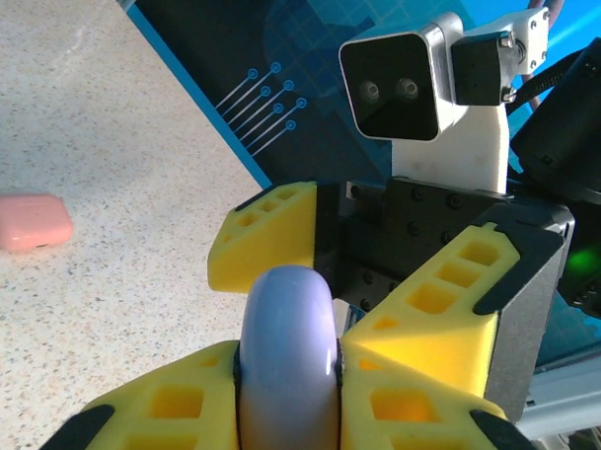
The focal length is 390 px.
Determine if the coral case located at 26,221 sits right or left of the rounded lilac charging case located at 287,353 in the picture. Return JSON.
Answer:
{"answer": "left"}
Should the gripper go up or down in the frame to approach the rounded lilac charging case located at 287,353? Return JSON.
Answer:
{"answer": "up"}
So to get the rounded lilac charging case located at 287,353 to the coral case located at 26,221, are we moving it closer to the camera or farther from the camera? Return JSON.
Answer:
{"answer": "farther"}
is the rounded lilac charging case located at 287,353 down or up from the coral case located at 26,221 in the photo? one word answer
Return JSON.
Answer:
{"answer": "down"}
